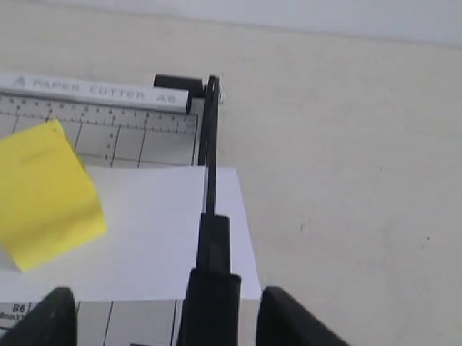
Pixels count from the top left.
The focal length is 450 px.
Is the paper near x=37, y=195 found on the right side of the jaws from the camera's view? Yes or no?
no
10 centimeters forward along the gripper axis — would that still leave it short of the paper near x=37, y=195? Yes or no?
yes
